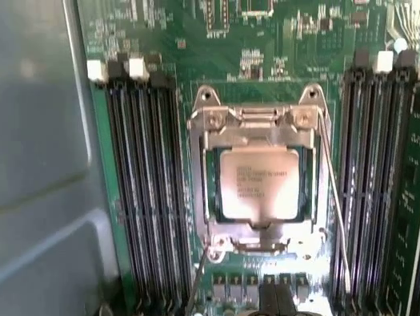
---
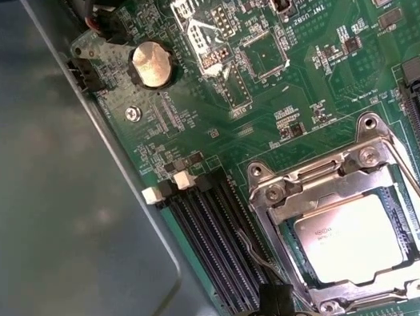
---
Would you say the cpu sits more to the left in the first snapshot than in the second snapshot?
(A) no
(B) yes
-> B
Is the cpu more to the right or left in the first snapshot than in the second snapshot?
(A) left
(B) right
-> A
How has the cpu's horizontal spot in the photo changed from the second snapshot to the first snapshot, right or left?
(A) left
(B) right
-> A
